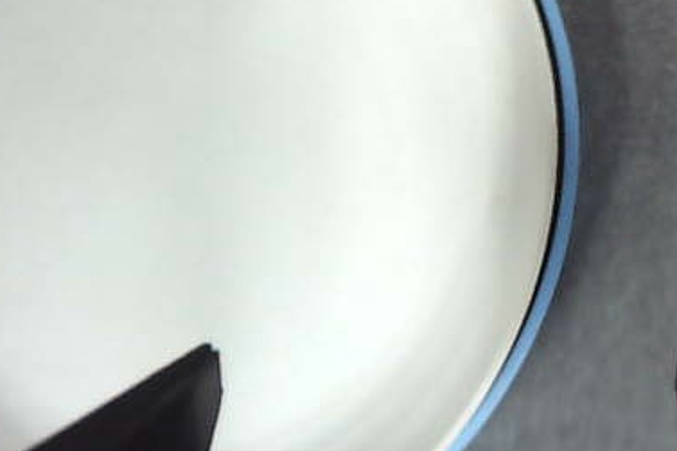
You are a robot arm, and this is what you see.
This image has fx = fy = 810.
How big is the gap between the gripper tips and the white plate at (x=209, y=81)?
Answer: 13.5 cm
